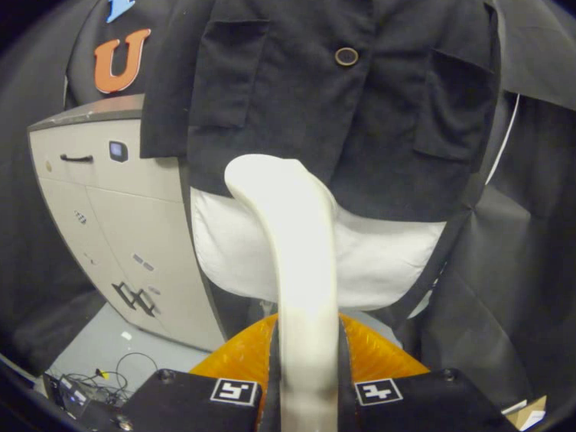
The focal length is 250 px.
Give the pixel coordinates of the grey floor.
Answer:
(106, 337)

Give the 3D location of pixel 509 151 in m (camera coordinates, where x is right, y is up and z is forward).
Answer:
(0.755, 0.264, 0.559)

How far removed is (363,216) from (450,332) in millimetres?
925

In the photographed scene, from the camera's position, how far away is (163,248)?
0.44m

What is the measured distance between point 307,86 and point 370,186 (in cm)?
14.6

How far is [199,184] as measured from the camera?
29.0cm

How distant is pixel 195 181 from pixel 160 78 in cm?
16.1

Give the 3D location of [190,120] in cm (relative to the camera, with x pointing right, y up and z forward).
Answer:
(-11.6, 12.7, 25.2)

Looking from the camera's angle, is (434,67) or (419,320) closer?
(434,67)

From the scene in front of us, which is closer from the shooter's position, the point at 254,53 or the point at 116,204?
the point at 254,53

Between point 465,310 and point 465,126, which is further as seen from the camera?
point 465,310

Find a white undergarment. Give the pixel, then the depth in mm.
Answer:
[382,258], 303 mm

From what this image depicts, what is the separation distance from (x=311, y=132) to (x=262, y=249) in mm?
173

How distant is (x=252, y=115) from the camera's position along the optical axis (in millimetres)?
244

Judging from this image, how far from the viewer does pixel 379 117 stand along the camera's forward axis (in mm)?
234

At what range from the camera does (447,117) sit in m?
0.22

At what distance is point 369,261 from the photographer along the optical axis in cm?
30.5

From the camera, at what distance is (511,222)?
56.1cm

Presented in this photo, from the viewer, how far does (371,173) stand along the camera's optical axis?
26.2 cm

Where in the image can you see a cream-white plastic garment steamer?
(294, 276)
